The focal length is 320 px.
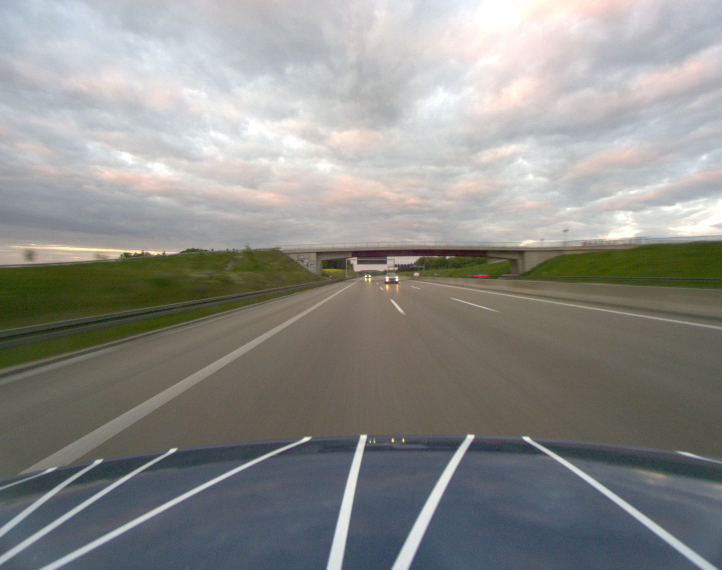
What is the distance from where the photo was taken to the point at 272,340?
8.17 metres

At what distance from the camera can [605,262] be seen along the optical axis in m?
46.5

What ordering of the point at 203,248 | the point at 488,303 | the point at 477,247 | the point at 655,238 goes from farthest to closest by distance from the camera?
1. the point at 477,247
2. the point at 203,248
3. the point at 655,238
4. the point at 488,303

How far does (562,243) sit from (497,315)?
63110 millimetres

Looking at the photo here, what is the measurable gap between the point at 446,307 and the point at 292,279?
26742 mm

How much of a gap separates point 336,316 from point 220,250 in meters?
62.0

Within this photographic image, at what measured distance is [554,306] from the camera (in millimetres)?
13911

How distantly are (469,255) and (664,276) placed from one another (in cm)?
3851

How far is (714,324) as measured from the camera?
859 centimetres

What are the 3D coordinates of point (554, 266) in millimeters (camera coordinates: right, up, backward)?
(35517, 3367, -57812)

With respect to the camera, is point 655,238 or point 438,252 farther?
point 438,252

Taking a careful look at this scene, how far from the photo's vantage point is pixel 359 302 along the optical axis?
18.0m

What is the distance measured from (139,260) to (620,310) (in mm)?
76622

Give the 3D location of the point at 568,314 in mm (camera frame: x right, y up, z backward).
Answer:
(7478, -1042, -11383)

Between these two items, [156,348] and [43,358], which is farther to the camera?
[156,348]

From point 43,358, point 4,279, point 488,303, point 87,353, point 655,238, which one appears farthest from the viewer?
point 655,238

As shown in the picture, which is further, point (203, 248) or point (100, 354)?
point (203, 248)

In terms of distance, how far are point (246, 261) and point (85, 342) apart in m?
56.5

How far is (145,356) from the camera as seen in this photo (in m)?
6.94

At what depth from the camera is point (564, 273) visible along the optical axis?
52193 millimetres

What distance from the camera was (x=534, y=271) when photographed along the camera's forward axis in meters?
62.9

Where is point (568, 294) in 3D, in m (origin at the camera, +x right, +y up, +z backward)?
(10.14, -0.45, -15.44)

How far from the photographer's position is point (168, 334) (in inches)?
373
